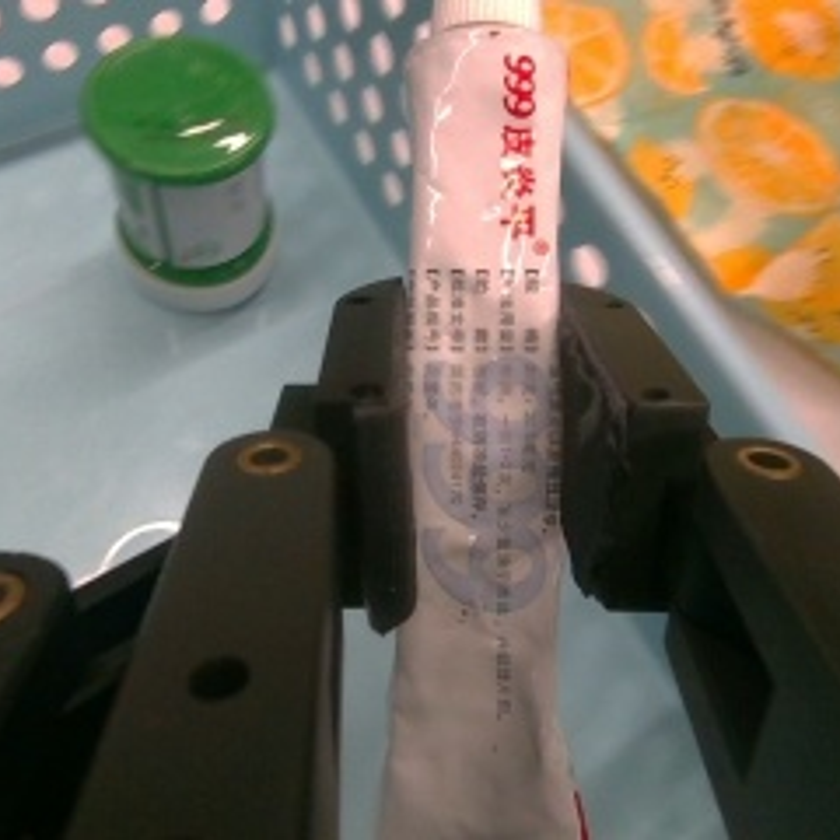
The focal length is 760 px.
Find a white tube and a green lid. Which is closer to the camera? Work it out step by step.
White tube: at (481, 782), depth: about 9.5 cm
Green lid: at (176, 103), depth: about 15.7 cm
Compare the depths: 9.5 < 15.7
Answer: white tube
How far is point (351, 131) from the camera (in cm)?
20.4
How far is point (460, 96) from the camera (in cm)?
9.6
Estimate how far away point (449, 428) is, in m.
0.097
